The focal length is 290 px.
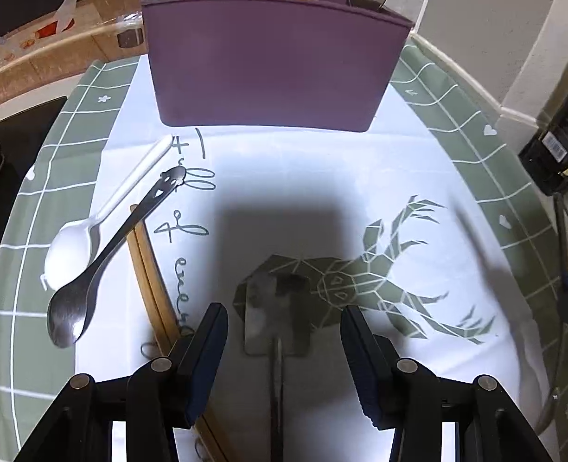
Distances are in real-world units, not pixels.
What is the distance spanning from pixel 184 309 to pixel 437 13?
1.485ft

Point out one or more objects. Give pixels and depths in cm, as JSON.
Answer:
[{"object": "small metal spatula", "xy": [277, 321], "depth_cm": 13.7}, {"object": "steel spoon", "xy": [96, 266], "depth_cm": 13.6}, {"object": "green-bordered tablecloth", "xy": [64, 182], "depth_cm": 16.3}, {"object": "purple caddy", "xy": [277, 71], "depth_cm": 17.6}, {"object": "chopsticks", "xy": [152, 275], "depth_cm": 14.0}]

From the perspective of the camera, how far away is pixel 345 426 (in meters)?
0.11

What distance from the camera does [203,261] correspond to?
0.492 feet

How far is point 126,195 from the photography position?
166 mm

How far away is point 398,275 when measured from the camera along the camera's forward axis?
16.0 centimetres

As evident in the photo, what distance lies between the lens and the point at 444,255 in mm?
172

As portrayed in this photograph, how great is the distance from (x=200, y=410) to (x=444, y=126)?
32.8cm

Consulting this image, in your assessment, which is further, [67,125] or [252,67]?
[67,125]

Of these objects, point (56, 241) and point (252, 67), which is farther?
point (252, 67)

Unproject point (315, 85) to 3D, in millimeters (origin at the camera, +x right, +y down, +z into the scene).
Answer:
(23, -106, 188)

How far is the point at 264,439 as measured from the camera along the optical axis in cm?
10.4

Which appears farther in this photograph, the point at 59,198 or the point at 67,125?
the point at 67,125

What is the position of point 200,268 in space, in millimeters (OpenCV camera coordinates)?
(-45, 20, 147)

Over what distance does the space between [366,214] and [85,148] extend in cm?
22.3

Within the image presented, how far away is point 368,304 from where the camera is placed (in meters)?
0.15

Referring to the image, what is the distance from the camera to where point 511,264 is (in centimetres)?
17.6

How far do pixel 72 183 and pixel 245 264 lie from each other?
0.14 m
